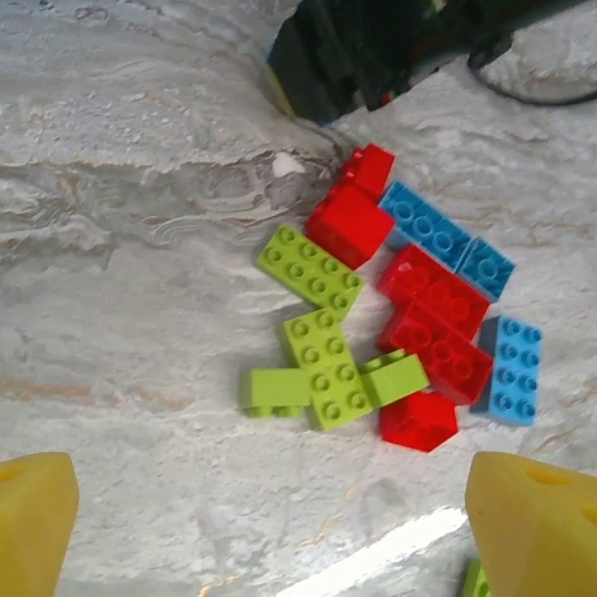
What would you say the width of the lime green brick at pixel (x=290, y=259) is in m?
It measures about 0.033 metres.
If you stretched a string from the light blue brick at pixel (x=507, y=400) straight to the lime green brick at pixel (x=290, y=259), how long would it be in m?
Somewhere around 0.157 metres.
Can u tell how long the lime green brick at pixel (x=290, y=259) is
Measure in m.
I'd say 0.063 metres.
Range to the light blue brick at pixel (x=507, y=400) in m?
Maybe 0.300 metres.
